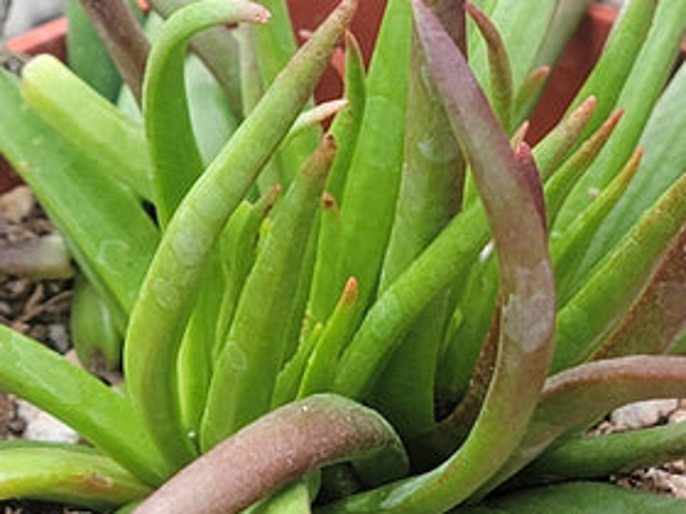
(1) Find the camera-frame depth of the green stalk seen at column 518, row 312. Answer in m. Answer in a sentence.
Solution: The camera is 0.319 metres from the green stalk seen at column 518, row 312.
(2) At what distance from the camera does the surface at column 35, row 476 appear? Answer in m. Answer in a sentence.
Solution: The camera is 0.356 metres from the surface at column 35, row 476.
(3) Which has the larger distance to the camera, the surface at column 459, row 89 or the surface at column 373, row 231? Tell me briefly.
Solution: I think the surface at column 373, row 231.
